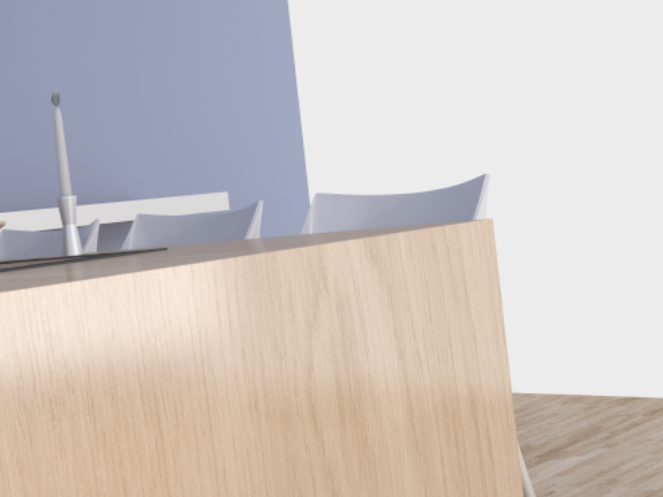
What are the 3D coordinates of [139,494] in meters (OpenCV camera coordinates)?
(-0.22, 0.28, 1.36)

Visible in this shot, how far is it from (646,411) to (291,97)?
6.50ft

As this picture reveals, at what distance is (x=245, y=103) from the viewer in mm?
4749

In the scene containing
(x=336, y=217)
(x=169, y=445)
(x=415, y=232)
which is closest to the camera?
(x=169, y=445)

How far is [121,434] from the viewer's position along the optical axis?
1345mm

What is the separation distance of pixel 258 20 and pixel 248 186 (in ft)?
2.25

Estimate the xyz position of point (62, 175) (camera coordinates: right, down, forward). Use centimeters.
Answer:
(-55, -15, 245)

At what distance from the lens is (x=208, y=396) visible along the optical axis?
4.73ft

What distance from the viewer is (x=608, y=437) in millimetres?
3515

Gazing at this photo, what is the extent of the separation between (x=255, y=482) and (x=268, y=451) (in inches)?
1.7

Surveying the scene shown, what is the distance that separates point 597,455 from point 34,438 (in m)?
2.32

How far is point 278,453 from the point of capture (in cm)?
152

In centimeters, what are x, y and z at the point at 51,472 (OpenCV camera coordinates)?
(-30, 24, 128)

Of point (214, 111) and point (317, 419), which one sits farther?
point (214, 111)

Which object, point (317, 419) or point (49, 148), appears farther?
point (49, 148)

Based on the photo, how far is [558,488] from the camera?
301 centimetres

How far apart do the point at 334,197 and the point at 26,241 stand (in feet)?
3.77

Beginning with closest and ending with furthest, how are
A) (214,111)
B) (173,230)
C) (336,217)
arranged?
(336,217) → (173,230) → (214,111)

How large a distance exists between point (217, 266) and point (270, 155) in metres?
3.40

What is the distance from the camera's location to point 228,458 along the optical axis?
146 cm

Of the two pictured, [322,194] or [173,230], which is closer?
[322,194]

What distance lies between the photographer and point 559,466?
323 centimetres

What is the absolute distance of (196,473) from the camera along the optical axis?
1.42m
